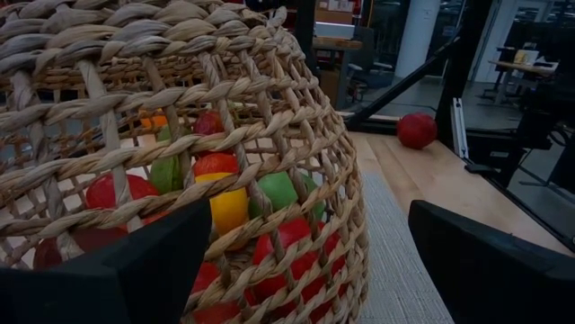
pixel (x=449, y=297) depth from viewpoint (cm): 8.5
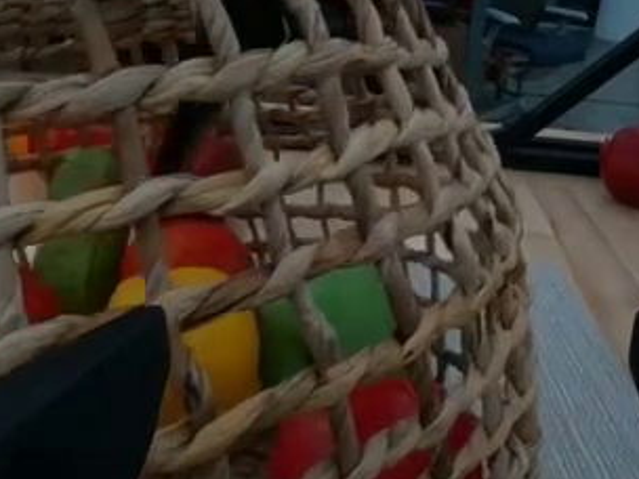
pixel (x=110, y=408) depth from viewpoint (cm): 8.6
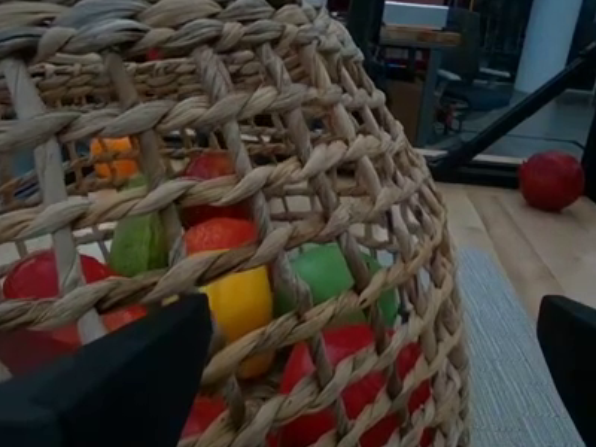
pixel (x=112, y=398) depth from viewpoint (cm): 7.3
